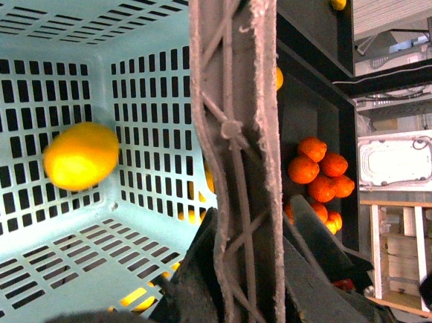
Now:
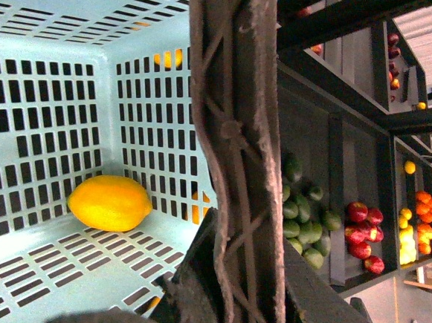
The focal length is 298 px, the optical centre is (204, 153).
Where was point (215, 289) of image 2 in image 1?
on the gripper
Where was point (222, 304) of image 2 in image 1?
on the gripper
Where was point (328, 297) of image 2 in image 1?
on the gripper
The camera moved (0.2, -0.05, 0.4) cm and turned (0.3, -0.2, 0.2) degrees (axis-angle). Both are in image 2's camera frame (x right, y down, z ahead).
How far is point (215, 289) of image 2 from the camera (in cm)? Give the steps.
In image 1: it moves with the camera, so can't triangulate
Depth by eye: about 7.1 cm
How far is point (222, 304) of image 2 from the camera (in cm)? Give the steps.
In image 1: it moves with the camera, so can't triangulate
Depth by eye: about 7.1 cm
